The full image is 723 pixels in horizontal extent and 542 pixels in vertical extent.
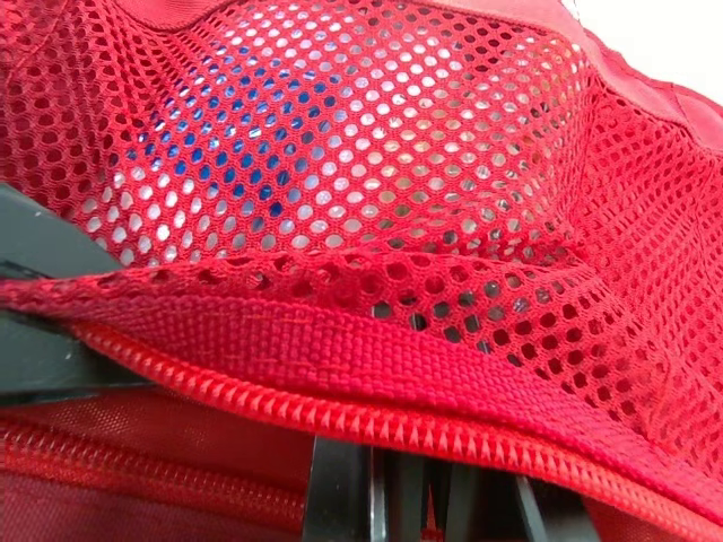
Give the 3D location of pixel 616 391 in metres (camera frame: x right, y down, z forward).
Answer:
(0.043, 0.021, 0.075)

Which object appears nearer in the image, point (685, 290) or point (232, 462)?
point (232, 462)

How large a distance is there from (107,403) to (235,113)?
0.06 meters

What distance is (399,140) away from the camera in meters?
0.09

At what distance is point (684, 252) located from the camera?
0.12m

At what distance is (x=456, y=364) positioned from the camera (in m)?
0.06

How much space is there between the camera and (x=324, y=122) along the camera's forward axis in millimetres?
97

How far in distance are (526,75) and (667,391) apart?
78mm

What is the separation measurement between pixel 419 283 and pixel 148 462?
0.06 metres

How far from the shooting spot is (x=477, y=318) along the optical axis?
0.07 metres

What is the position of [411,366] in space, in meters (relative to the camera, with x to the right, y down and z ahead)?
(0.007, 0.013, 0.061)

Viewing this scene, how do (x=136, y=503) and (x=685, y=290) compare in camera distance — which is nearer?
(x=136, y=503)

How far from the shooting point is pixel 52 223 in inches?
2.45

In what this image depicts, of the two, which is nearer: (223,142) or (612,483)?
(612,483)

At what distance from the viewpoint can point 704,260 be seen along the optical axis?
0.414 feet

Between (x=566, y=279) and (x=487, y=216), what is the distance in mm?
19

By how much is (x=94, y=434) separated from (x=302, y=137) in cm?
6.9

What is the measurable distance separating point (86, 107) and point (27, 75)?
0.01 m

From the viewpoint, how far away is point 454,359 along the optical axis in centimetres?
6.4

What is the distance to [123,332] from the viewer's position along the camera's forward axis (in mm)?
60

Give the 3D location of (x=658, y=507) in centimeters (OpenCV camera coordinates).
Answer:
(4.3, 3.5, 6.3)
